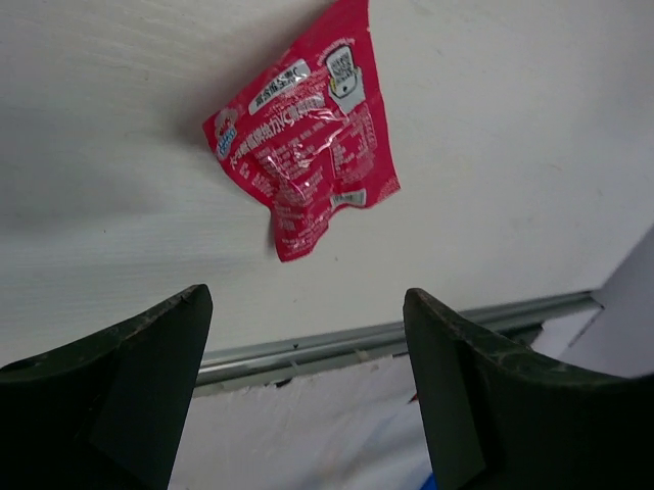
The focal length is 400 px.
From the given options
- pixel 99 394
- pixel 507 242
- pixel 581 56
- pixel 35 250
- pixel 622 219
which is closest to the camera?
pixel 99 394

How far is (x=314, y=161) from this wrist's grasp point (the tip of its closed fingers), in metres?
0.07

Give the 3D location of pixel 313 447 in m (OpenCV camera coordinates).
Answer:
(-0.007, 0.208, 0.418)

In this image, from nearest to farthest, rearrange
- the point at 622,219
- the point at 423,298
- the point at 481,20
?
the point at 423,298, the point at 481,20, the point at 622,219

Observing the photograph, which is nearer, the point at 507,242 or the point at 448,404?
the point at 448,404

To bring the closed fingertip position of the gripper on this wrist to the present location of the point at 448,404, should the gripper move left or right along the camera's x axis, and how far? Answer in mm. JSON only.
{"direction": "right", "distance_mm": 37}

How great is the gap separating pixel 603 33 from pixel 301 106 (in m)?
0.22

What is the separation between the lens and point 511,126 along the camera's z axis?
262 mm

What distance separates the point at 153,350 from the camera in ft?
0.33

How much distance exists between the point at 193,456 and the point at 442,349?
280mm

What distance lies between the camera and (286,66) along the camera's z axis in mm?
156

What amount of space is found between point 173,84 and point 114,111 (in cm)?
2.3

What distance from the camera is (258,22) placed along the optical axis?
15.0 cm

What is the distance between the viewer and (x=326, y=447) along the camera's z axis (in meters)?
0.44

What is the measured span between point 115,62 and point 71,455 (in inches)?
4.80

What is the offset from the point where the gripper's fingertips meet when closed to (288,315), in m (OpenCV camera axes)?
(-0.015, 0.027, 0.116)

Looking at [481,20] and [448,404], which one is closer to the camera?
[448,404]

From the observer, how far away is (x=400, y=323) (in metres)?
0.35

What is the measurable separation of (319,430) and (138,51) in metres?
0.36

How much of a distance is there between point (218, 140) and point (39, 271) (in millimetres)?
94

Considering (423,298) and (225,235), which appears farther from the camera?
(225,235)

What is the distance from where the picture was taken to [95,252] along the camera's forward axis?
172 mm

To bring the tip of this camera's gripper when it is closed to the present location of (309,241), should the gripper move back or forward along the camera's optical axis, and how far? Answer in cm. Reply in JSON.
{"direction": "forward", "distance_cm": 6.1}

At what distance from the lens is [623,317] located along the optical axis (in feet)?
2.07

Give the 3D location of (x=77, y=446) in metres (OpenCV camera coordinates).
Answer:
(-0.043, 0.035, 0.071)

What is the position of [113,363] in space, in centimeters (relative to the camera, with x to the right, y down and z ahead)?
(-4.3, 2.4, 8.2)

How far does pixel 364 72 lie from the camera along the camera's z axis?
0.590 ft
